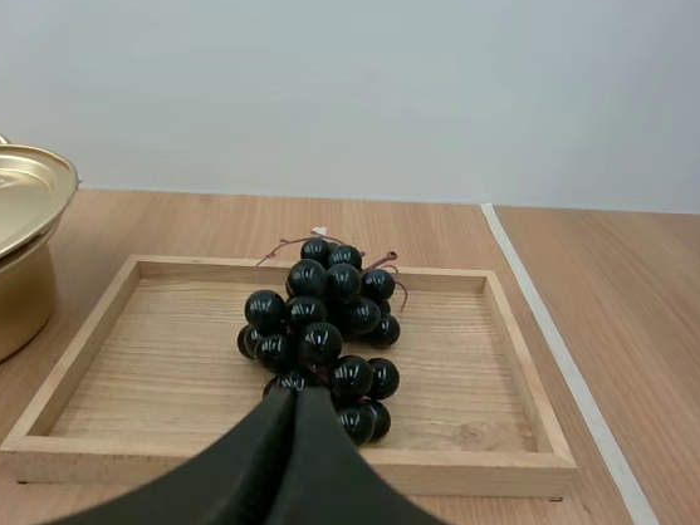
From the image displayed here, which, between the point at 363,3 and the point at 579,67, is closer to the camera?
the point at 363,3

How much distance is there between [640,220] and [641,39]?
6.52 inches

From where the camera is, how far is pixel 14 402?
26.1cm

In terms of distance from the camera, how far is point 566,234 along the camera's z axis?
1.453 feet

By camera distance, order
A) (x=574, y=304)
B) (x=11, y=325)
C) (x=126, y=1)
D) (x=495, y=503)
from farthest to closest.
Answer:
(x=126, y=1), (x=574, y=304), (x=11, y=325), (x=495, y=503)

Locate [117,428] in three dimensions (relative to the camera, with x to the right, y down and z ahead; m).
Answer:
(-0.117, 0.084, 0.241)

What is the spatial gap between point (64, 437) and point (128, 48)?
0.32m

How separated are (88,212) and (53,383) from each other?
0.769 ft

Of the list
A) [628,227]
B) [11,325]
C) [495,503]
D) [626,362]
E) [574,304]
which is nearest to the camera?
[495,503]

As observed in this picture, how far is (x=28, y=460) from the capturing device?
21.5cm

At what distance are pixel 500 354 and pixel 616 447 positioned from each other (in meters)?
0.08

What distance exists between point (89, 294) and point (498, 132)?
14.28 inches

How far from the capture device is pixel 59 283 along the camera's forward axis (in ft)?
1.14

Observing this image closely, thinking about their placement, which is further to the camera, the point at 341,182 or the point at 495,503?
the point at 341,182

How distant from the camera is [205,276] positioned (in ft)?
1.12

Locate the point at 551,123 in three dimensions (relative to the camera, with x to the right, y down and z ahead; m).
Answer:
(0.182, -0.126, 0.441)

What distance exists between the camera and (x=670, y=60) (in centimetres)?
41.1

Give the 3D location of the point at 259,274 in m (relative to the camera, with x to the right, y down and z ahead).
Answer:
(-0.063, 0.008, 0.341)

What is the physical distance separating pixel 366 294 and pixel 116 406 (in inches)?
5.86

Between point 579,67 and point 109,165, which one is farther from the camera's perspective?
point 109,165

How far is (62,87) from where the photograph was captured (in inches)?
16.58

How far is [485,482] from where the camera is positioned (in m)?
0.22

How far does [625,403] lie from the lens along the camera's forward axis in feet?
0.92
